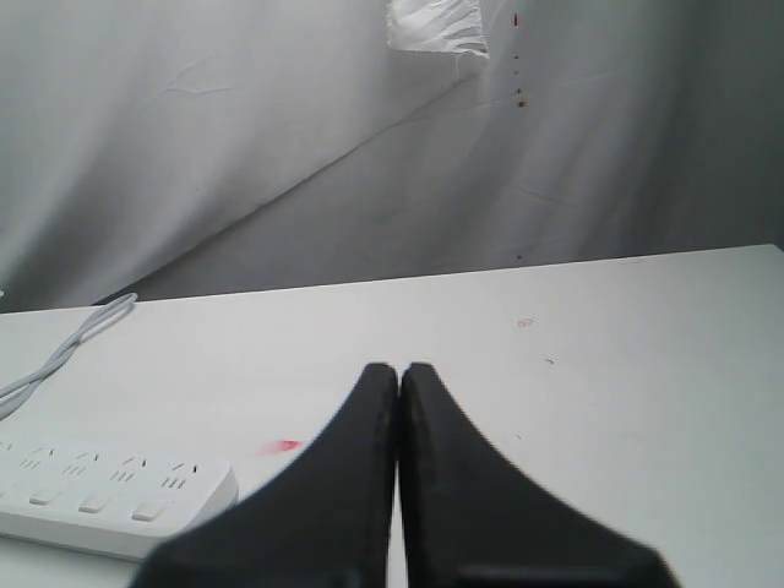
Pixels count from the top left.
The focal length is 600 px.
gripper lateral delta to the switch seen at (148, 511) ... 147 millimetres to the left.
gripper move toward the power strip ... 179 millimetres to the left, 200 millimetres down, 213 millimetres forward.
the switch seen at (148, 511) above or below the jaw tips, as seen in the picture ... Below.
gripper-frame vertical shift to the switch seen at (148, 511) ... 195 millimetres down.
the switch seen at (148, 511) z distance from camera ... 372 millimetres.
